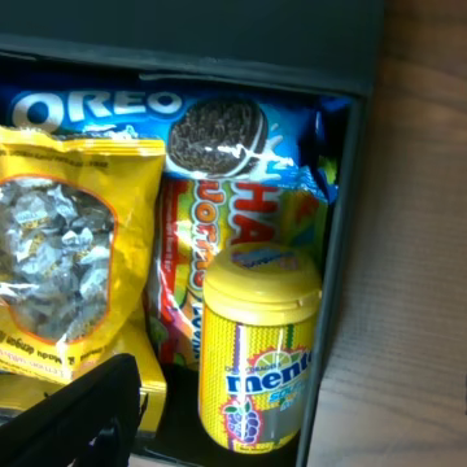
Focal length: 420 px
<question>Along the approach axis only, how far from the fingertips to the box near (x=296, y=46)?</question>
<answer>In the gripper's forward direction, the gap from the tips to the box near (x=296, y=46) measures 7.6 centimeters.</answer>
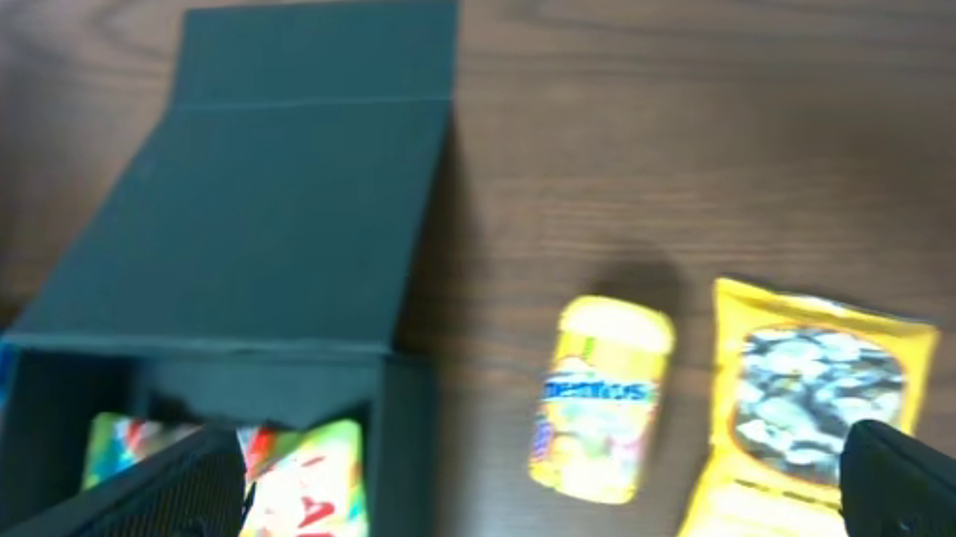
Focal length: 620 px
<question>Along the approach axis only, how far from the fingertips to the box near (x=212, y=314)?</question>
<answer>In the gripper's forward direction, the gap from the tips to the box near (x=212, y=314) measures 18.5 centimeters.</answer>
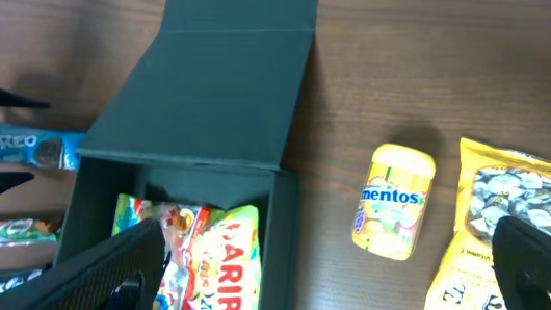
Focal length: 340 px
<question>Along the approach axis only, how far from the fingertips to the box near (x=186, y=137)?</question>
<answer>In the gripper's forward direction, the gap from the tips to the box near (x=186, y=137) measures 20.2 centimeters.</answer>
